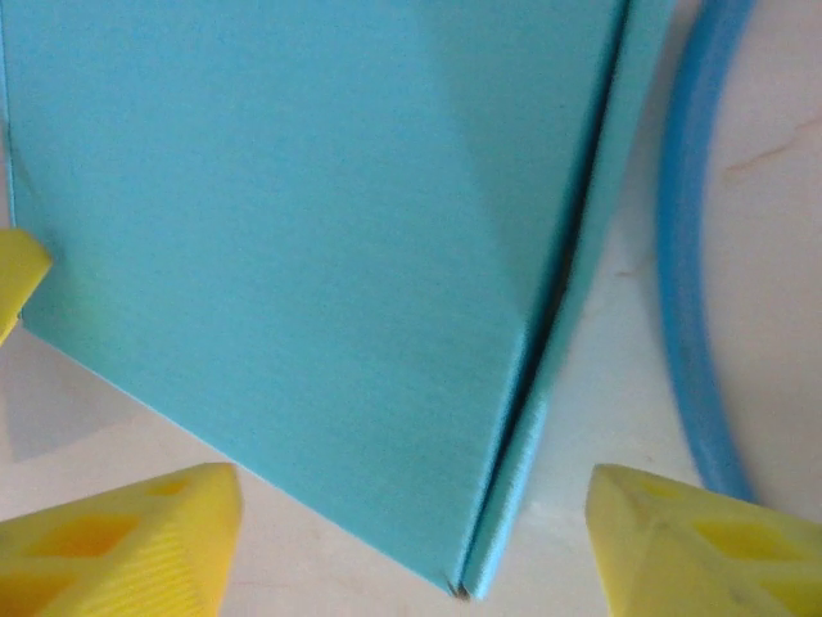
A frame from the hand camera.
Is the gripper pointing at the looped blue tube at (674, 275) tightly enough, meaning within 1 inch? True or false? false
find the forward offset of the looped blue tube at (674, 275) from the fingertips along the tool axis about 1.1 inches
